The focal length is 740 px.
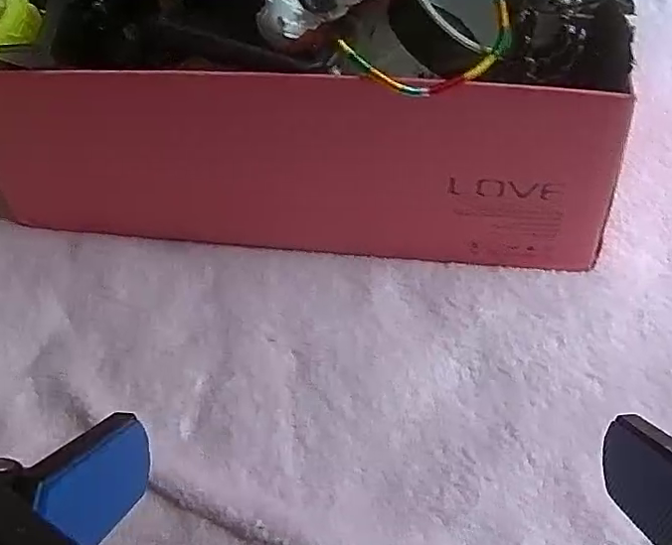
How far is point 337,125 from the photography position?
0.261 m

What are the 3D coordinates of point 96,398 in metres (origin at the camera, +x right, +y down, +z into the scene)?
(-0.094, 0.050, 0.278)

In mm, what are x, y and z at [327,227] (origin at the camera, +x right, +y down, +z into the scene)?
(-4, -18, 304)

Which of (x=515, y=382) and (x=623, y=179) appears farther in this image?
(x=623, y=179)

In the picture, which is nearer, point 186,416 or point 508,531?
point 508,531

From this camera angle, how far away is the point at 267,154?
0.916 feet

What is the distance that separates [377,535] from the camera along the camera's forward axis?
0.236 meters

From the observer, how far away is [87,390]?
0.281m

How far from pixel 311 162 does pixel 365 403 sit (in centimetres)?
9.2

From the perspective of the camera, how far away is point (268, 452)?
0.259 metres

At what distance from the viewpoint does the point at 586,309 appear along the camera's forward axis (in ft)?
0.939

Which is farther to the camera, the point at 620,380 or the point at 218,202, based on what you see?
the point at 218,202

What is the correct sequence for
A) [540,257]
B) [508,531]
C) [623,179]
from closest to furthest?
[508,531], [540,257], [623,179]

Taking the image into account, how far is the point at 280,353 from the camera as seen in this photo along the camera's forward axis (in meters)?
0.285

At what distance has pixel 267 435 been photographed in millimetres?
263

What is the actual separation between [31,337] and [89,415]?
0.173 ft

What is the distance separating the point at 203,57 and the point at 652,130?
229mm

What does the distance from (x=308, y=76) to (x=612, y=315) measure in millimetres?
152

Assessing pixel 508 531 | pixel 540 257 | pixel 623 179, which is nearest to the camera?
pixel 508 531

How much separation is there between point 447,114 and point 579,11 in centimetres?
5.9

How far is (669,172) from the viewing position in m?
0.331

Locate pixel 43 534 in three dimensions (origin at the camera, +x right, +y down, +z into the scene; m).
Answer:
(-0.033, 0.029, 0.074)

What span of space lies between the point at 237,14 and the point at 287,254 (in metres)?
0.106
